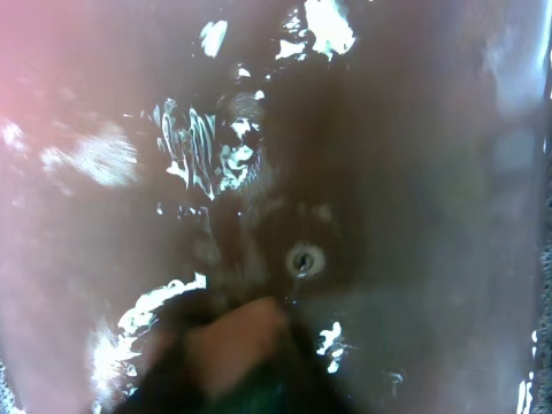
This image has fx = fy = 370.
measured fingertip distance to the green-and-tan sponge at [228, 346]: 0.1 inches
